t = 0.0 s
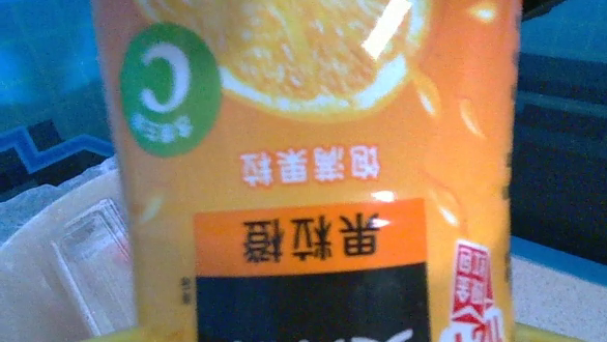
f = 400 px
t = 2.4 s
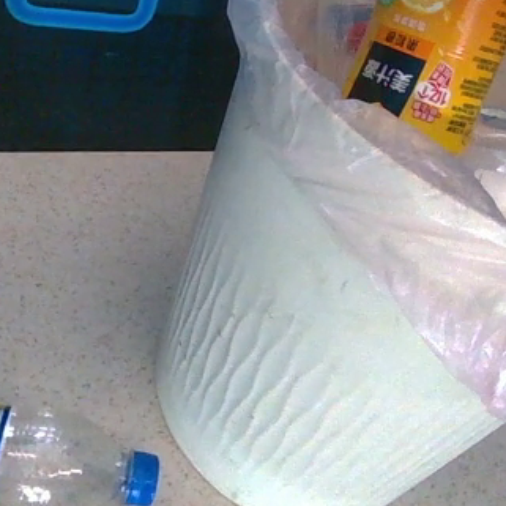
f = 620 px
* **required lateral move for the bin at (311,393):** Right
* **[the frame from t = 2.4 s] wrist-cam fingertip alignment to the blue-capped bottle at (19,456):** Left 0.12m; down 0.23m
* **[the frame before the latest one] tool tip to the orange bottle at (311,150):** 0.05m
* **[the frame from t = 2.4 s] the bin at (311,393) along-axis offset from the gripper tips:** 0.16m
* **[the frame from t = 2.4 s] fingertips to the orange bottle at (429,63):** 0.20m
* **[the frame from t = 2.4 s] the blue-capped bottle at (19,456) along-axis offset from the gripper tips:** 0.17m
